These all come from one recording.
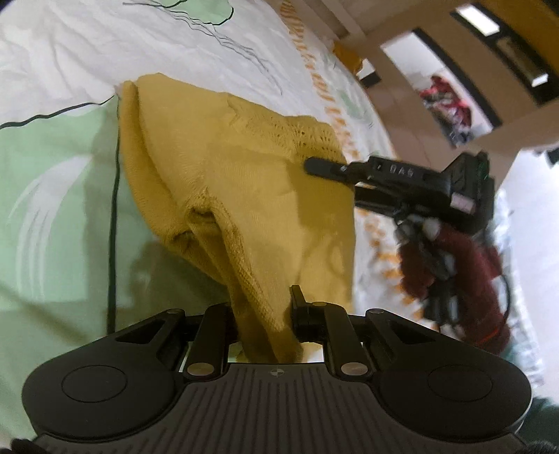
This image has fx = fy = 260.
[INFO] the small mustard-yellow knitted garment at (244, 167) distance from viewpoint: 19 centimeters
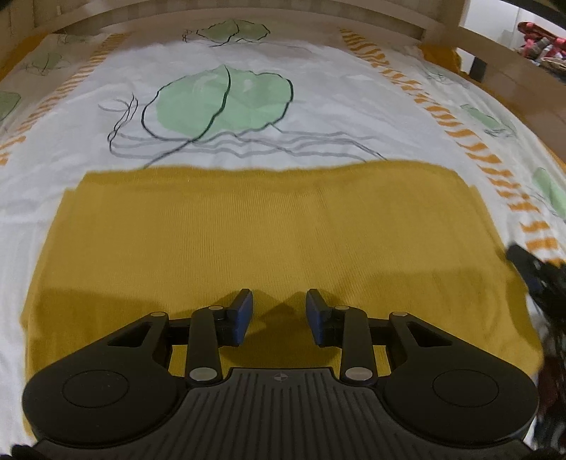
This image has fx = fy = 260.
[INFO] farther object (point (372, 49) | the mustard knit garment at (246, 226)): point (372, 49)
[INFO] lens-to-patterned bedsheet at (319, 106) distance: 35 centimeters
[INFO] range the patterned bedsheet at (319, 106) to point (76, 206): 34 centimeters
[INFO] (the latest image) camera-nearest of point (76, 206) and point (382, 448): point (382, 448)
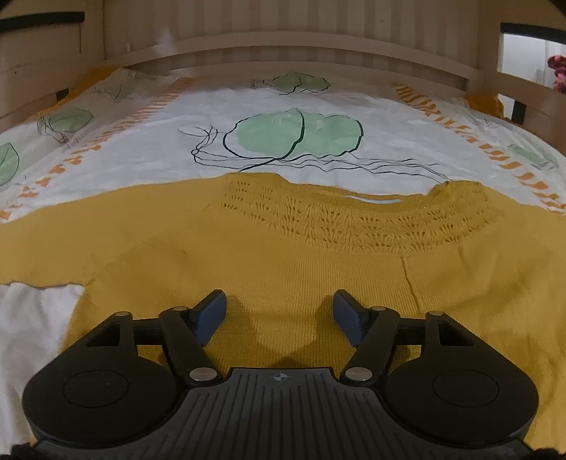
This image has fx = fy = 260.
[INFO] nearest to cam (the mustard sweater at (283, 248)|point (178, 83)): the mustard sweater at (283, 248)
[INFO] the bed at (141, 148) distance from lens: 39 centimeters
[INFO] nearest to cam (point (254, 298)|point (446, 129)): point (254, 298)
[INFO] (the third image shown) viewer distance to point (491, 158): 37 centimeters
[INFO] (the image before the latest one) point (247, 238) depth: 19 centimeters
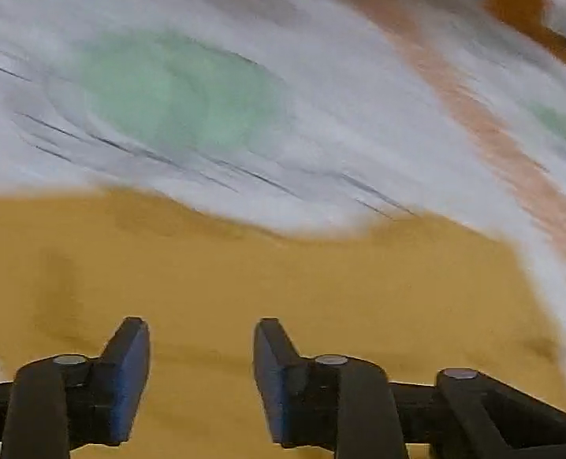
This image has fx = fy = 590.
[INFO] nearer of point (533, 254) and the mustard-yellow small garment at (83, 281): the mustard-yellow small garment at (83, 281)
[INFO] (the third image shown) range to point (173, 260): 17 centimeters
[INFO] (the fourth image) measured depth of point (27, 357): 32 centimeters
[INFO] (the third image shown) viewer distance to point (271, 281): 16 centimeters
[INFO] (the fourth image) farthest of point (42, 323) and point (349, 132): point (349, 132)
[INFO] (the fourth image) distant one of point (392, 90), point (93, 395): point (392, 90)
